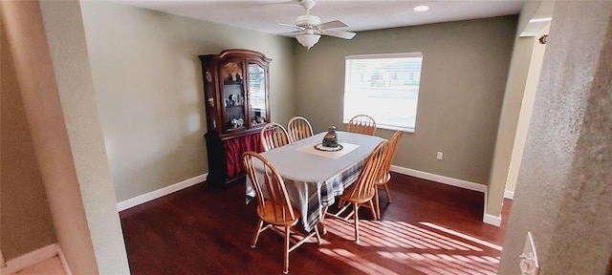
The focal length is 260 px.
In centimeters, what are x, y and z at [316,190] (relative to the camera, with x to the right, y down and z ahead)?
(8, 40, 192)

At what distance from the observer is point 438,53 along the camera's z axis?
3.36 m

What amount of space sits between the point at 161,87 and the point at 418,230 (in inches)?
126

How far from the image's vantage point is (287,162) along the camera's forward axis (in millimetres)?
2246

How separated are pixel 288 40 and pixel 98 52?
2.80 m

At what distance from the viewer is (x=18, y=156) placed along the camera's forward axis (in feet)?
6.15

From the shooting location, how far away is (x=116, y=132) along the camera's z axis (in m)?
2.70

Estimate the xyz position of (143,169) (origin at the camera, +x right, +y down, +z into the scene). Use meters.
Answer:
(-1.89, 0.37, 2.98)

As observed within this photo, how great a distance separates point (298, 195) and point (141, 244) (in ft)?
5.07

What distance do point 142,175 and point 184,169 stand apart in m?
0.49

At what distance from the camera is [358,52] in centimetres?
398

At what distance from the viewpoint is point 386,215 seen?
2785mm

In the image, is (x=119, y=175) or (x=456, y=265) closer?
(x=456, y=265)

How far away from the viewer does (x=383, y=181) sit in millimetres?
2676

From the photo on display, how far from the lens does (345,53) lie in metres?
4.11

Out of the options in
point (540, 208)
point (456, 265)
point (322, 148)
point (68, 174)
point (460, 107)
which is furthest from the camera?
point (460, 107)

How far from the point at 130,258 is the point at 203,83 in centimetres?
213

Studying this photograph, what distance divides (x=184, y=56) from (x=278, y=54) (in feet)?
5.54

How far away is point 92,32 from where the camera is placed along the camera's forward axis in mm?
2416

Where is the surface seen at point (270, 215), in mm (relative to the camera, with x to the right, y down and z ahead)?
(-283, 616, 2023)

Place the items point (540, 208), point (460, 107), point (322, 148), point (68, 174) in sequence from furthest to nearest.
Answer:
point (460, 107) > point (322, 148) > point (68, 174) > point (540, 208)

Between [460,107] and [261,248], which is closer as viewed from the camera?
[261,248]
